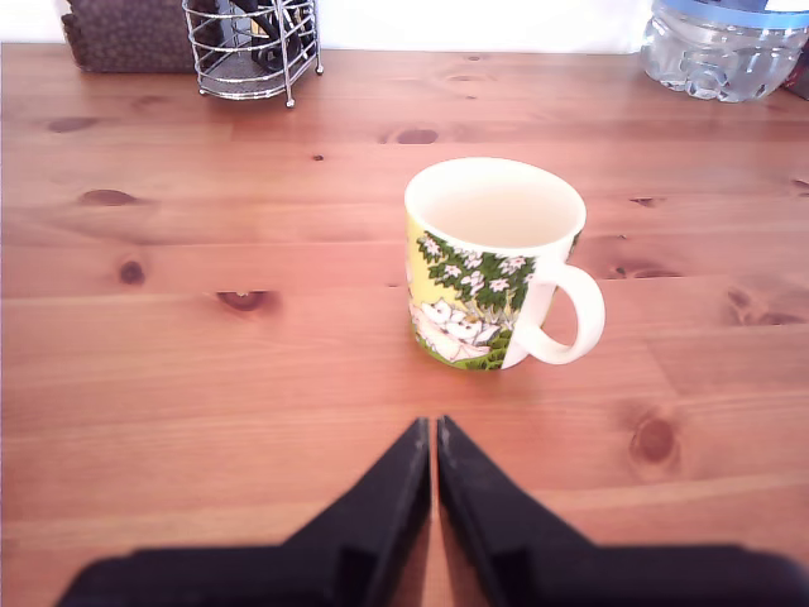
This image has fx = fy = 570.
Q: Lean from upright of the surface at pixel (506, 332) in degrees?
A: About 9 deg.
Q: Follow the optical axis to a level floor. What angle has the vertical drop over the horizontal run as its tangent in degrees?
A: About 42 deg.
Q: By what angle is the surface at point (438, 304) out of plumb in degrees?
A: About 4 deg.
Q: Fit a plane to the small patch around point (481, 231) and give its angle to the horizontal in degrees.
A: About 76 deg.
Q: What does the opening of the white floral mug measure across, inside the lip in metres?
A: About 0.09 m.
